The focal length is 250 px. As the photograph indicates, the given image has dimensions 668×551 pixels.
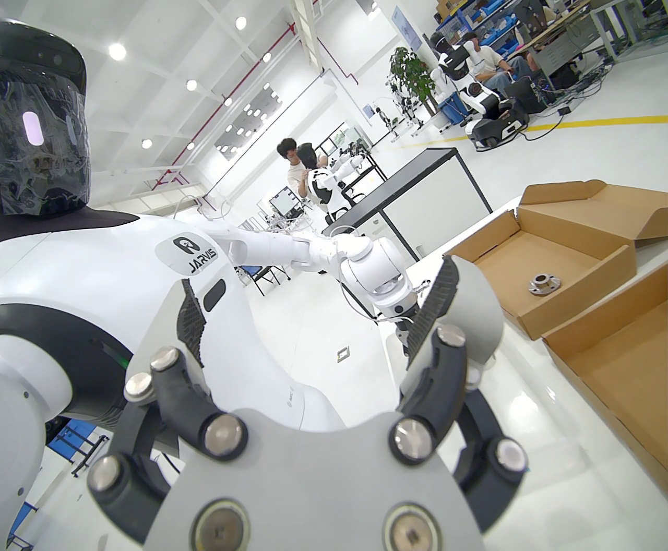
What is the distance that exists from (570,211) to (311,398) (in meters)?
0.76

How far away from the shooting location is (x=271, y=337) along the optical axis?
3162 millimetres

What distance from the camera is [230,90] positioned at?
539.3cm

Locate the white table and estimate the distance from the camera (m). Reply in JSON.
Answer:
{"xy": [523, 417], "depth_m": 0.355}

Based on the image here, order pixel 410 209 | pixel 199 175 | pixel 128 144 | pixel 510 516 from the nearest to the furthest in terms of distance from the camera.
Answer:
pixel 510 516
pixel 410 209
pixel 128 144
pixel 199 175

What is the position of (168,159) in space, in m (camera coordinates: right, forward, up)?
(-3.517, 5.655, 2.473)

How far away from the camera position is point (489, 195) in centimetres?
235.3

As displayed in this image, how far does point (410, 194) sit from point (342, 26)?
217.46 inches

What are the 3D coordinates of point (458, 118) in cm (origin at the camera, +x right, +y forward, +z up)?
(223.3, 398.9, 246.9)

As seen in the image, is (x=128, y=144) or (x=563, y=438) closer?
(x=563, y=438)

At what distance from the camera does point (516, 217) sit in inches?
25.81

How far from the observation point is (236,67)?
4.95 m

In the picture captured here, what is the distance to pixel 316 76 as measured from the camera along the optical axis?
524.7 cm

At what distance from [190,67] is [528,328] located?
565.2cm

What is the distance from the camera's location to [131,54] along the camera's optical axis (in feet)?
10.19

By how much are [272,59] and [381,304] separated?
6645 mm

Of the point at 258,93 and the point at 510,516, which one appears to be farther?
the point at 258,93

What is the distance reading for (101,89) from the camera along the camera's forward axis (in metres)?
3.24
